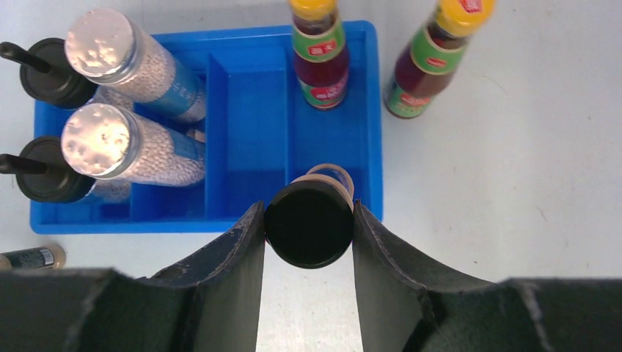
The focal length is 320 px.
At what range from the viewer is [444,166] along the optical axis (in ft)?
1.192

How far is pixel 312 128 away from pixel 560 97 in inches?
11.31

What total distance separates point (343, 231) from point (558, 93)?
0.366m

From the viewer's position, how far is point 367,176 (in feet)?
0.983

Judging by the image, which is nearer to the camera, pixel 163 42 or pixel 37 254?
pixel 163 42

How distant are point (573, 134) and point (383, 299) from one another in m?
0.396

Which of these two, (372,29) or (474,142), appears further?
(474,142)

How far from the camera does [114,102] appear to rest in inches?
13.07

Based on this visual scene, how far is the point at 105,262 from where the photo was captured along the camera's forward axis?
15.34 inches

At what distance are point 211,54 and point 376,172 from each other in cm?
21.5

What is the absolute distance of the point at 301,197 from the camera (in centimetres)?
14.0

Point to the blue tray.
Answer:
(117,218)

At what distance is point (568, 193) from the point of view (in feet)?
1.147

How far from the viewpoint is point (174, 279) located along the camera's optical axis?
0.067 meters

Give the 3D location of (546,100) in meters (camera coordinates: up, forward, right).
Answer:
(0.086, 0.359, 0.267)

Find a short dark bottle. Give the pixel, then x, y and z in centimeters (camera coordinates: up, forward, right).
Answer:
(309, 224), at (-2.1, 14.1, -0.2)

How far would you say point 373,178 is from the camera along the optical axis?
0.287 meters

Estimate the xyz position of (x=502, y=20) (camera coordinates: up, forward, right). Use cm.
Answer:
(18.4, 37.0, 22.4)
